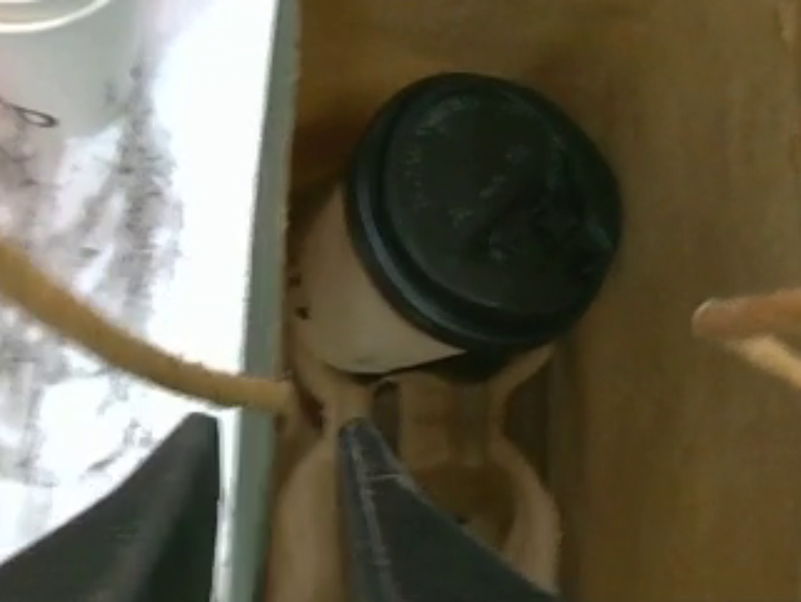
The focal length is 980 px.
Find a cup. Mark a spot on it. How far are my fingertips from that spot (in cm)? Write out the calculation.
Where the fingertips would meet: pixel (276, 442), depth ≈ 14.9 cm
Cup: pixel (465, 238), depth ≈ 28.7 cm
Forward = object depth - fingertip depth = 28.7 - 14.9 = 13.8 cm
Right of the fingertips ≈ 4.9 cm
Down from the fingertips ≈ -4.2 cm
Straight-line distance = √(forward² + right² + down²) = √(13.8² + 4.9² + (-4.2)²) = 15.2 cm
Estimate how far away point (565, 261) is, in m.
0.292
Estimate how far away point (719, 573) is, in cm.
25.6
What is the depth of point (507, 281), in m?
0.286
